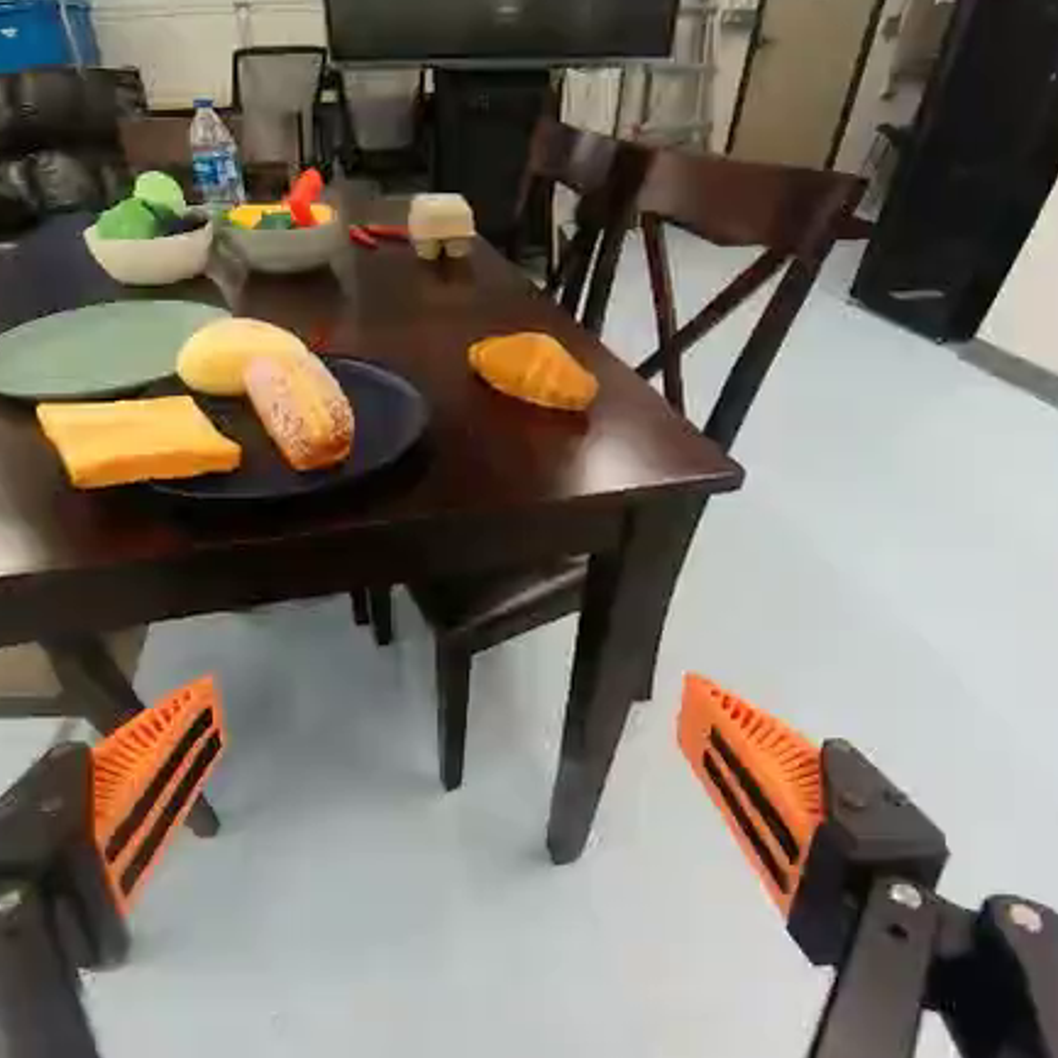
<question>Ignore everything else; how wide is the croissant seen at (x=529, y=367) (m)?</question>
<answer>0.059 m</answer>
